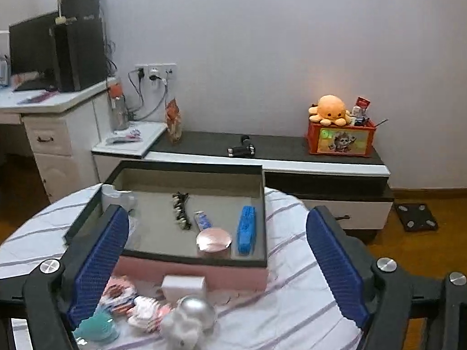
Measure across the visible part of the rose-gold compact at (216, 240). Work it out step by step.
Actual span ≈ 4.5 cm
Endpoints: (196, 240), (231, 240)
Span in the image = 231 − 196 = 35 px
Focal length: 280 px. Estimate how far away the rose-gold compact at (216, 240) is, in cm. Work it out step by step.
Distance from the camera = focal length × actual span ÷ span in the image = 280 × 4.5 ÷ 35 = 36.0 cm
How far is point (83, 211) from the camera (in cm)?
39.4
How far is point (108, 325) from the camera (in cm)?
25.2
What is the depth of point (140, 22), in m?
1.438
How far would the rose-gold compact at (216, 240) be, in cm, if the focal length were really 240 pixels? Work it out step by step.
Distance from the camera = focal length × actual span ÷ span in the image = 240 × 4.5 ÷ 35 = 30.9 cm
